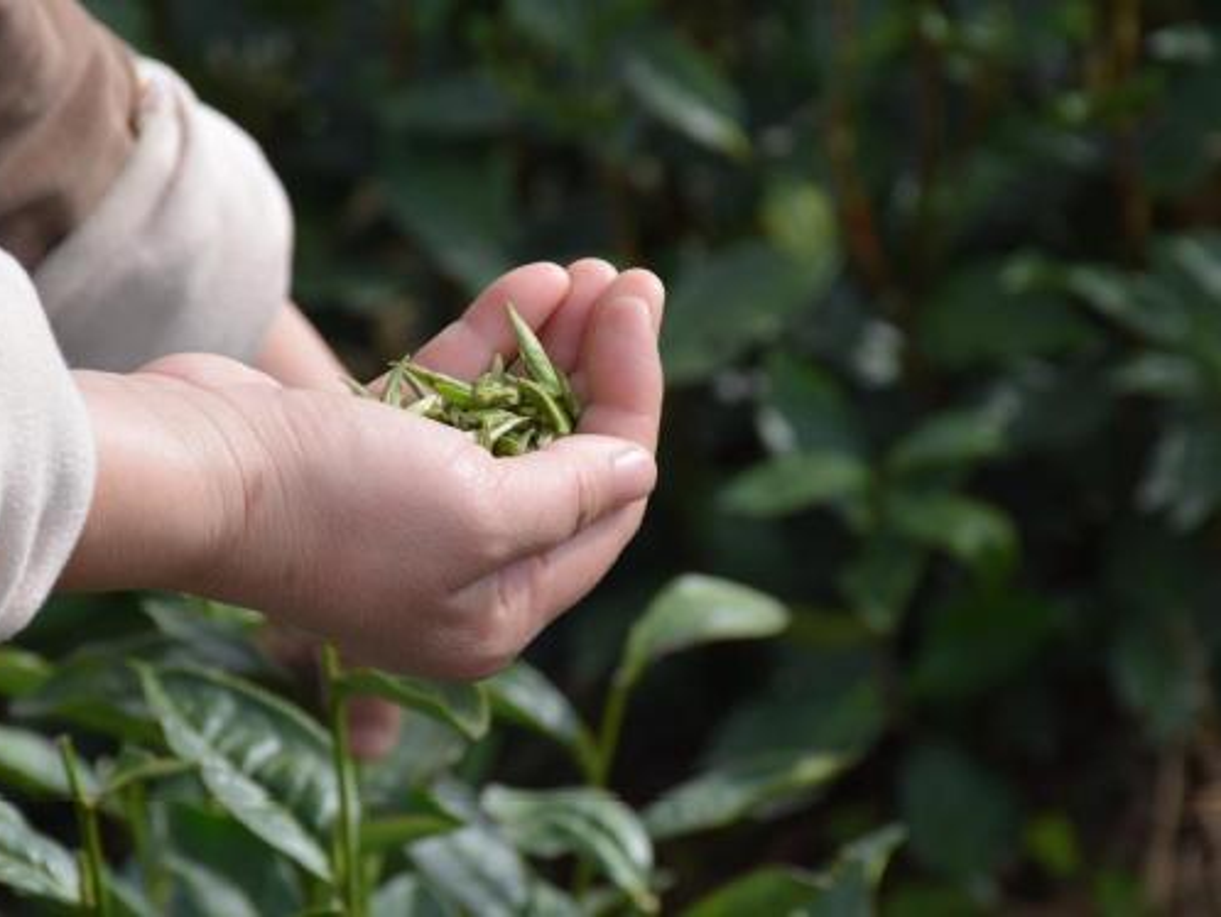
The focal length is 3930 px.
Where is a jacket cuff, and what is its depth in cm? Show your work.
Pixel: (175, 243)
Endpoints: (116, 369), (229, 121)
Size in the image = √((229 - 116)² + (369 - 121)²) = 273 px
Actual size ≈ 7.9 cm
Distance = focal length · actual size / size in the image = 3930 · 7.9 / 273 = 113.7 cm
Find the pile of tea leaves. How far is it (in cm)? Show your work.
Pixel: (491, 398)
Endpoints: (349, 383), (579, 405)
Size in the image = √((579 - 349)² + (405 - 383)²) = 231 px
Actual size ≈ 6.0 cm
Distance = focal length · actual size / size in the image = 3930 · 6.0 / 231 = 102.1 cm
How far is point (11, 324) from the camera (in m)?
0.880
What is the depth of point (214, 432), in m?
0.917
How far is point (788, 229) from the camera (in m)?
1.508
